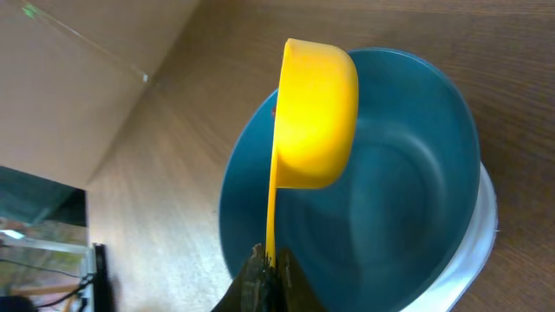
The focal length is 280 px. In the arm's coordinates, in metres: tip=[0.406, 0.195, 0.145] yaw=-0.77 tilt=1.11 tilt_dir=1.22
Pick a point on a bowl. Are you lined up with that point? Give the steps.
Bowl: at (370, 230)
Where the gripper would land, going straight down: (388, 285)
Offset right in the image ~ -0.009 m
Offset up in the image ~ 0.036 m
Image right, in the arm's axes = (cos(yaw), sin(yaw)) = (cos(-0.77), sin(-0.77)) = (0.718, -0.696)
Image up, in the arm's axes = (-sin(yaw), cos(yaw)) = (0.696, 0.718)
Move = offset right * image right + offset up * image up = -0.009 * (0.718, -0.696) + 0.036 * (0.696, 0.718) = (0.019, 0.032) m
Goal = tip + move = (0.406, 0.195) + (0.019, 0.032) = (0.425, 0.227) m
Length of the move = sqrt(0.019**2 + 0.032**2) = 0.037 m
Lined up (within 0.02 m)? 0.037 >= 0.02, so no
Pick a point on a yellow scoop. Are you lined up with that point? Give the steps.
Yellow scoop: at (316, 107)
Where the gripper would land, going straight down: (388, 285)
Offset right in the image ~ 0.022 m (measured in the arm's xy plane; from this camera angle, the point appears left of the landing spot)
Offset up in the image ~ 0.052 m
Image right, in the arm's axes = (cos(yaw), sin(yaw)) = (cos(-0.77), sin(-0.77)) = (0.718, -0.696)
Image up, in the arm's axes = (-sin(yaw), cos(yaw)) = (0.696, 0.718)
Move = offset right * image right + offset up * image up = 0.022 * (0.718, -0.696) + 0.052 * (0.696, 0.718) = (0.052, 0.022) m
Goal = tip + move = (0.406, 0.195) + (0.052, 0.022) = (0.458, 0.217) m
Length of the move = sqrt(0.052**2 + 0.022**2) = 0.056 m
Lined up (within 0.02 m)? 0.056 >= 0.02, so no
